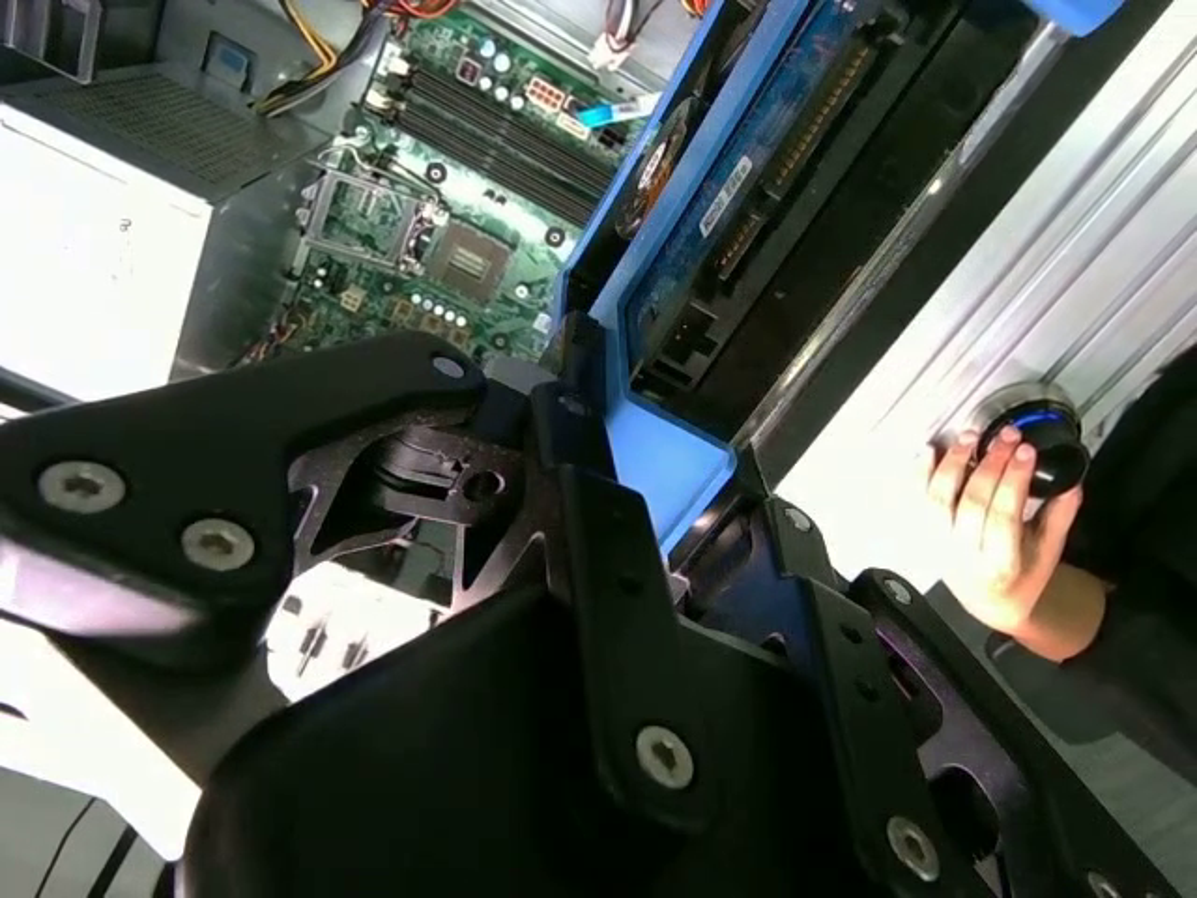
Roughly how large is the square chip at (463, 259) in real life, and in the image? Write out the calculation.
Physical size ≈ 4.3 cm
Opposite edges: (435, 246), (502, 279)
Size in pixels = sqrt((502 - 435)^2 + (279 - 246)^2) = 75 px
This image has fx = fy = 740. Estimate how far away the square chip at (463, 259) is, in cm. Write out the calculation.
Depth = focal length * physical size / size in pixels = 740 * 4.3 / 75 = 42.4 cm
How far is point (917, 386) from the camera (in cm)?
49.8
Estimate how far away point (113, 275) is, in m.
0.298
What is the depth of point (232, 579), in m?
0.065
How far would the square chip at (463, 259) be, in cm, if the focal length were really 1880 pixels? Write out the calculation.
Depth = focal length * physical size / size in pixels = 1880 * 4.3 / 75 = 107.8 cm
